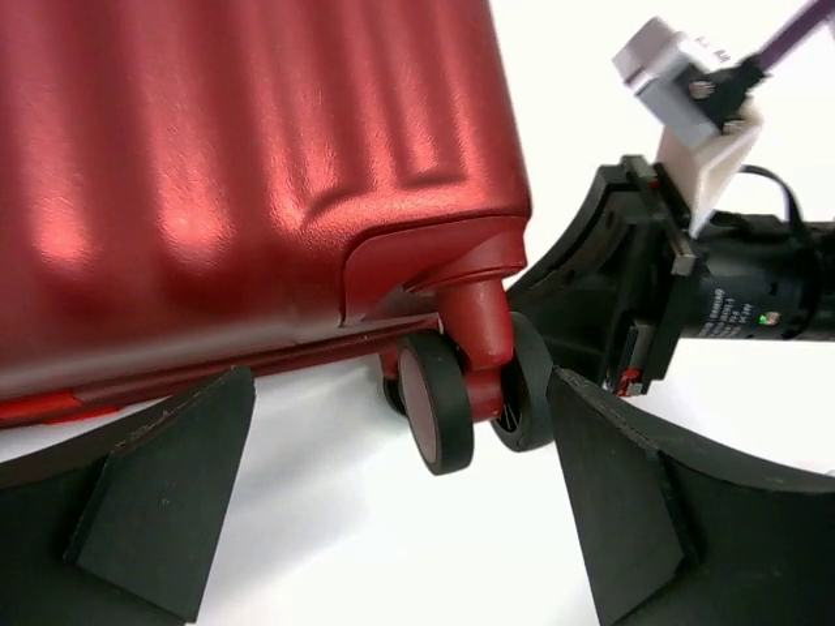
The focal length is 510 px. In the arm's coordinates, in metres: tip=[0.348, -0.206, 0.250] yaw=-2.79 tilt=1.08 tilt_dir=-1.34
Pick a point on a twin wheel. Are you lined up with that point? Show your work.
Twin wheel: at (450, 398)
Where the gripper would land, going straight down: (340, 399)
Gap right in the image ≈ 0.025 m
Gap up in the image ≈ -0.005 m
Image right, in the arm's axes = (cos(yaw), sin(yaw)) = (cos(-2.79), sin(-2.79)) = (-0.939, -0.344)
Image up, in the arm's axes = (-sin(yaw), cos(yaw)) = (0.344, -0.939)
Move = gap right × image right + gap up × image up = 0.025 × (-0.939, -0.344) + (-0.005) × (0.344, -0.939) = (-0.025, -0.004) m
Goal = tip + move = (0.348, -0.206) + (-0.025, -0.004) = (0.323, -0.210) m
Distance to move = √((-0.025)² + (-0.004)²) = 0.025 m
Lined up (within 0.02 m)? 0.025 ≥ 0.02, so no
